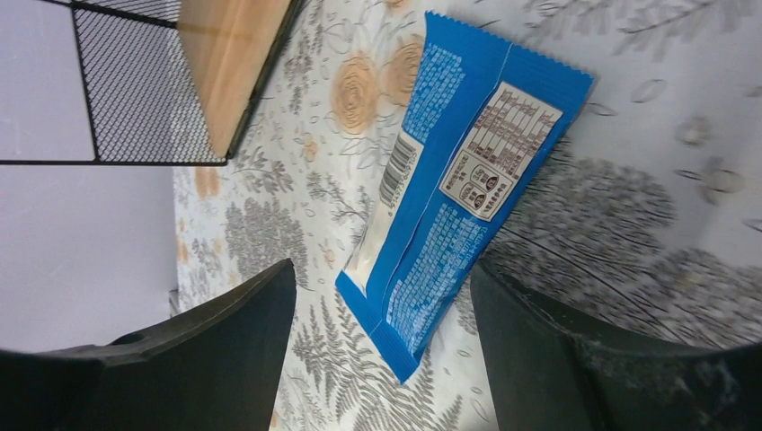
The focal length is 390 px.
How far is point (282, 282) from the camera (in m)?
0.129
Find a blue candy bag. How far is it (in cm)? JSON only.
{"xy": [499, 98], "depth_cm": 13.1}
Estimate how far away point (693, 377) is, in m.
0.045
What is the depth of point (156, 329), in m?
0.082
